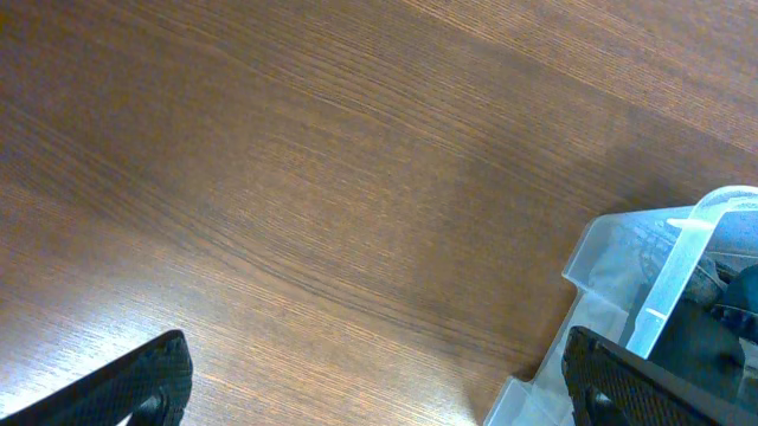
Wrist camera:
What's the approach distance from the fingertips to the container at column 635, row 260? 16.8 cm
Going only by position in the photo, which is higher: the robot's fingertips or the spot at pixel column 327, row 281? the spot at pixel column 327, row 281
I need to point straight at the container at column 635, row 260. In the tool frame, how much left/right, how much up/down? right: 18.9 cm, down: 8.3 cm
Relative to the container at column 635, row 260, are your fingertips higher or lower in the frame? lower
